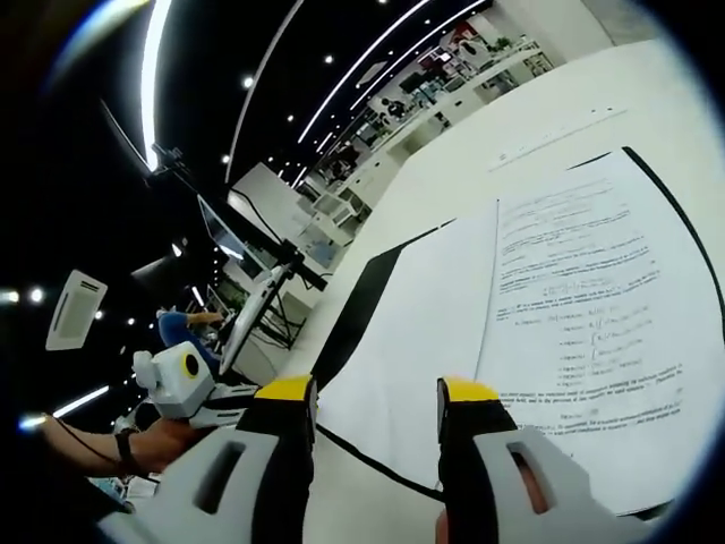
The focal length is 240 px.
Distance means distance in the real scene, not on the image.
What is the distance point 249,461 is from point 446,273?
250 millimetres

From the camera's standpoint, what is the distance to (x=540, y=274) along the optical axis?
0.496ft

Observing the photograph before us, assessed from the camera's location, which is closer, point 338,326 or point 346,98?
point 338,326

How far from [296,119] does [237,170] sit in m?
1.65

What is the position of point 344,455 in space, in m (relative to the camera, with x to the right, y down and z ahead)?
(-0.026, 0.177, 0.189)

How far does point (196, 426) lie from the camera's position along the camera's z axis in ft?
0.47

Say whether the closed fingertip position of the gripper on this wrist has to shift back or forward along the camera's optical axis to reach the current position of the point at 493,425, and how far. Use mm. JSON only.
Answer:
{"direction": "back", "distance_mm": 61}

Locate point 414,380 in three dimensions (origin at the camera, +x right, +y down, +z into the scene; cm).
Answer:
(3.7, 8.9, 19.1)

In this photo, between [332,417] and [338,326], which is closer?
[332,417]

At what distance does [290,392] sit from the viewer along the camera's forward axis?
0.260ft

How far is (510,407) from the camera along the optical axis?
0.11 m

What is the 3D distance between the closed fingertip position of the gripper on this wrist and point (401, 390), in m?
0.08

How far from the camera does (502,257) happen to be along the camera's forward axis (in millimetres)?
199

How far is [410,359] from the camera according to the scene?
0.21 meters

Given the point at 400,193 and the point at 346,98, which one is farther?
the point at 346,98

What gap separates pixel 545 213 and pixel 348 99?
6.13 metres

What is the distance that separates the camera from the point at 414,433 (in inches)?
5.90

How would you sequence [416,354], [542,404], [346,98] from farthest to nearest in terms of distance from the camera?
[346,98]
[416,354]
[542,404]

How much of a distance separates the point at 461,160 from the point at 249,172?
4.98m

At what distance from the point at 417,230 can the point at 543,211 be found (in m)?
0.24

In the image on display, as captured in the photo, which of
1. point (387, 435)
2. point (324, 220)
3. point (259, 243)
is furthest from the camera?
point (324, 220)

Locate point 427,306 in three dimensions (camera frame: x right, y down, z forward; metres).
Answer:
(0.060, 0.031, 0.247)

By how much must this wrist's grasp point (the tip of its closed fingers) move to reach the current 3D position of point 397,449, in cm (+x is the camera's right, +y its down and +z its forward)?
(1.6, 7.1, 2.4)

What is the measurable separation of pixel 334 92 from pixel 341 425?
5642mm

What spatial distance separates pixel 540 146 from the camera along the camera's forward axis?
0.26 meters

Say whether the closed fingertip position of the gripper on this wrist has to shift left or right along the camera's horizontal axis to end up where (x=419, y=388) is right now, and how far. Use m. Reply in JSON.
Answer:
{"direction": "right", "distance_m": 0.036}

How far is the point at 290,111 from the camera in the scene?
374.1 cm
